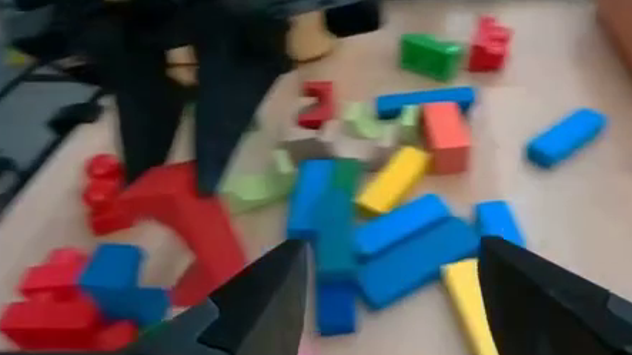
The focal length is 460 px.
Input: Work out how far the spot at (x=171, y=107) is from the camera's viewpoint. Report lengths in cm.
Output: 23.7 cm
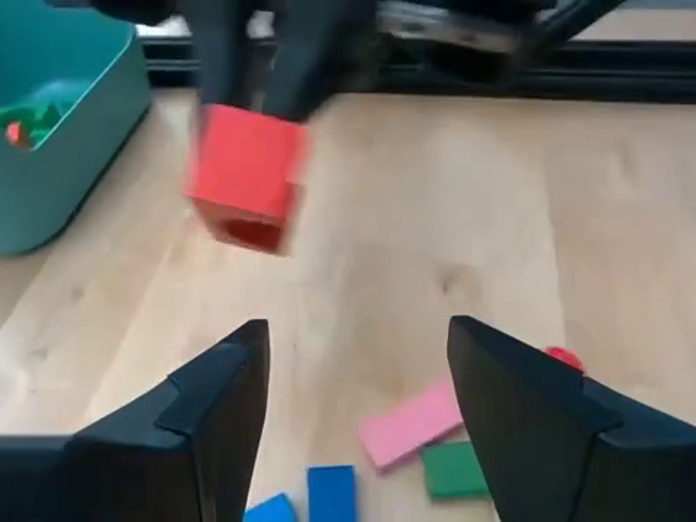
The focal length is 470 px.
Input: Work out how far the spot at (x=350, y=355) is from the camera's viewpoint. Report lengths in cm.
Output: 29.3 cm
